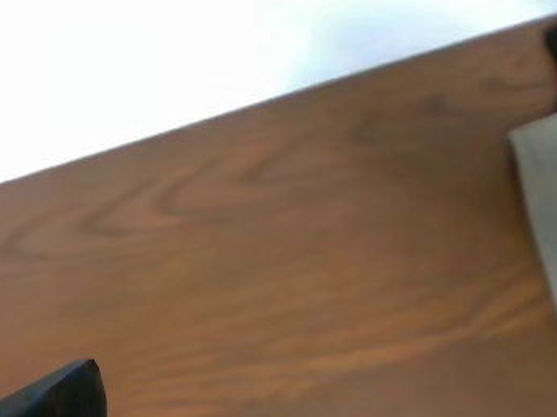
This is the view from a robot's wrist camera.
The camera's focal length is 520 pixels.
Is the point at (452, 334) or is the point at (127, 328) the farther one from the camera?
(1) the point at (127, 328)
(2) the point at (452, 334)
(1)
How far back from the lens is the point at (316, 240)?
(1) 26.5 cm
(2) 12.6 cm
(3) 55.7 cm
(3)
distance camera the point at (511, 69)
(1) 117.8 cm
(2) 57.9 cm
(2)
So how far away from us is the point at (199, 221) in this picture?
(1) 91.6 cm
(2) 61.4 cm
(2)
